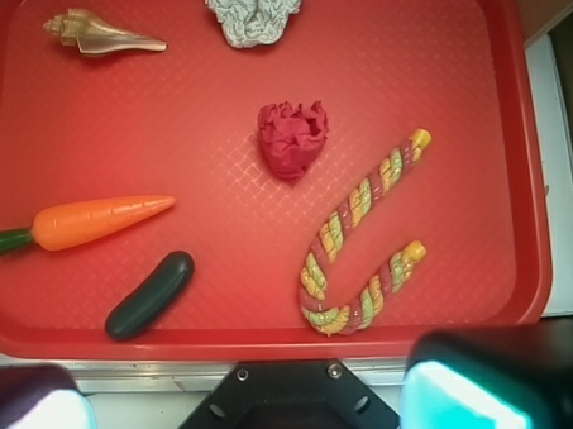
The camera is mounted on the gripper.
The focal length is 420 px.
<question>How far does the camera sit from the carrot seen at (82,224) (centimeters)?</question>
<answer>~25.8 cm.</answer>
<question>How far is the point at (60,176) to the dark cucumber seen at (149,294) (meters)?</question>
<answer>~0.108 m.</answer>
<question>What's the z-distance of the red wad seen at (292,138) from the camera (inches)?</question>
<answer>~10.5 in.</answer>
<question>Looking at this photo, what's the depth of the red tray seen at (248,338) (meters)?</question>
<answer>~0.267 m.</answer>
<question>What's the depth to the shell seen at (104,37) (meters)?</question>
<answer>~0.280 m.</answer>
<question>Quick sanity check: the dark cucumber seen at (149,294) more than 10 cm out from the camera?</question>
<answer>Yep.</answer>
